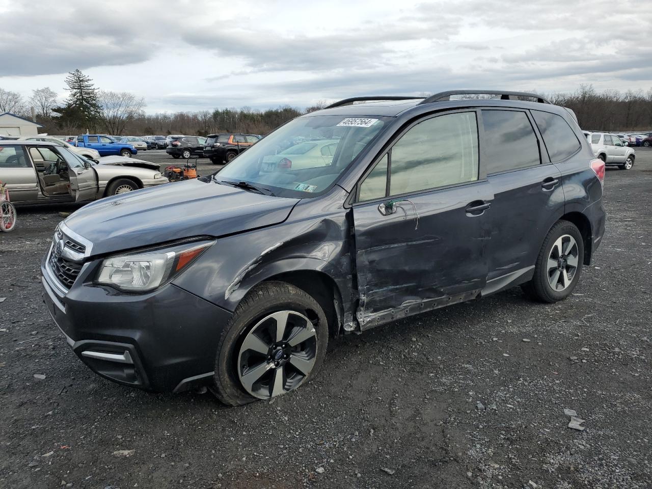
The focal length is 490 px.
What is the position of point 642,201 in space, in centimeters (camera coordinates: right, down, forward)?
(778, -105, 1204)

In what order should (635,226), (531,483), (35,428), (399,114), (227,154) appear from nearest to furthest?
(531,483), (35,428), (399,114), (635,226), (227,154)

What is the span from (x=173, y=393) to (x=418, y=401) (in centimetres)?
149

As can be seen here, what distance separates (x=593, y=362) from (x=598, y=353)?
19 centimetres

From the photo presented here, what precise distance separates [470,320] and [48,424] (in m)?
3.28

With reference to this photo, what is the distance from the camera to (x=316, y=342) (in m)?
3.11

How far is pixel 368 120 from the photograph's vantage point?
3592 mm

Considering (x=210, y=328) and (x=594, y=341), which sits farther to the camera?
(x=594, y=341)

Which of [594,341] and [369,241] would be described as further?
[594,341]

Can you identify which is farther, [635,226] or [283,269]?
[635,226]

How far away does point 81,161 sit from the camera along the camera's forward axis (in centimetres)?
1045

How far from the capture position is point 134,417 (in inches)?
114

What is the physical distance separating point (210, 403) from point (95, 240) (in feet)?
3.94

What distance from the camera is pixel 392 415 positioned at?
2916 millimetres

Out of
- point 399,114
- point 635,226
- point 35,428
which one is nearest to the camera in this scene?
point 35,428

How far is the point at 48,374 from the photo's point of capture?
3.40m

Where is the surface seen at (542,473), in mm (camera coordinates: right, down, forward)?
(1074, 1135, 2428)

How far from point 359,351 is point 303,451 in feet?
4.04

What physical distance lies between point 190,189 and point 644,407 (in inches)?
133

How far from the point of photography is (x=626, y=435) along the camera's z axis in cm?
272

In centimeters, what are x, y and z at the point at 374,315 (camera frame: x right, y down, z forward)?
(33, 48, 328)

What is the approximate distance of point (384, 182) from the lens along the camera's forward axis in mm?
3273

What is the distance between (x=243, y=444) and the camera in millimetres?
2654
